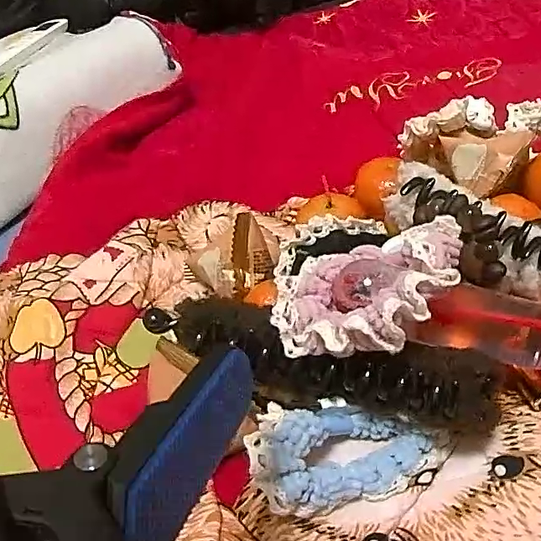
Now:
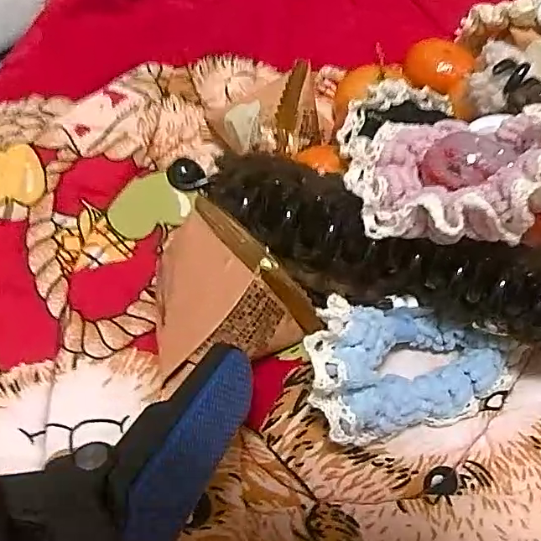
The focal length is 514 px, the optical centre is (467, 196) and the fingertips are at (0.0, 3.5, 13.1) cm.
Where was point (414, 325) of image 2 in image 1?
[349, 420]
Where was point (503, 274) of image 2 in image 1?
[403, 374]
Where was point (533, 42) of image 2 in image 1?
[457, 147]
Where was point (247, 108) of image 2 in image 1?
[212, 254]
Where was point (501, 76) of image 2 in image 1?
[410, 195]
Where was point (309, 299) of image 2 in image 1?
[260, 406]
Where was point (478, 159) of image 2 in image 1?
[375, 281]
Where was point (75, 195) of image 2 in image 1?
[90, 337]
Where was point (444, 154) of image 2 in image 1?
[345, 281]
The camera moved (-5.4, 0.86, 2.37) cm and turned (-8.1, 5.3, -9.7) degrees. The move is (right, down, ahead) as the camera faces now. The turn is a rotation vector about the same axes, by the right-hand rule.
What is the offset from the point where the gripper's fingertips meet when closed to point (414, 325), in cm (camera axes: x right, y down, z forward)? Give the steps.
Match in image 1: (349, 420)
Lens distortion: too large to triangulate
Estimated depth ≈ 14.6 cm
Right of the camera = (x - centre x) · depth / focal length = (414 - 467) · 14.6 / 514 = -1.5 cm
Down from the camera = (y - centre y) · depth / focal length = (325 - 196) · 14.6 / 514 = 3.7 cm
Offset = (right, down, depth) - fingertips = (-1.5, 3.7, 14.6) - (0.0, 3.5, 13.1) = (-1.5, 0.2, 1.5) cm
Between the fingers? maybe
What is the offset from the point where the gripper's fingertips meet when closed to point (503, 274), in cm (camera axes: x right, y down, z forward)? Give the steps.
Match in image 1: (403, 374)
Lens distortion: small
With the camera's turn undone = (403, 374) rotated by (8.1, -5.3, 9.7) degrees = (335, 282)
Disparity in x = 335 - 503 = -168 px
Pixels from centre = 335 - 467 = -132 px
Depth = (focal length · move right - pixels from centre · move ahead) / disparity = (514 · (-5.4) - (-132) · 2.37) / (-168) = (-2775.6 - (-312.84)) / (-168) = -2462.76 / (-168) = 14.7 cm
Right of the camera = (x - centre x) · depth / focal length = (503 - 467) · 14.7 / 514 = 1.0 cm
Down from the camera = (y - centre y) · depth / focal length = (274 - 196) · 14.7 / 514 = 2.2 cm
Offset = (right, down, depth) - fingertips = (1.0, 2.2, 14.7) - (0.0, 3.5, 13.1) = (1.0, -1.3, 1.6) cm
Between the fingers? no
